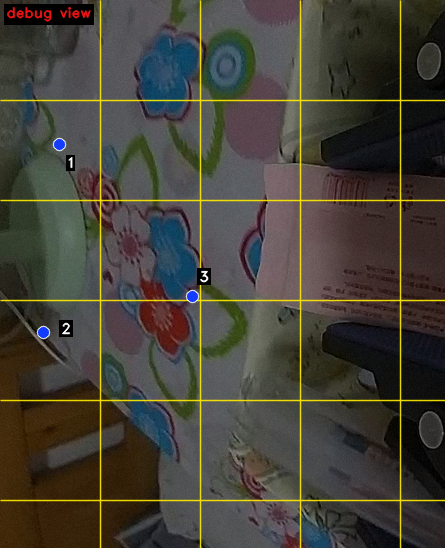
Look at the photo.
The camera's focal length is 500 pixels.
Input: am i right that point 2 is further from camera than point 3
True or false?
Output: True.
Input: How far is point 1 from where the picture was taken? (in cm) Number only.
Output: 48.4
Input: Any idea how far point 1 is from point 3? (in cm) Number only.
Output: 24.4
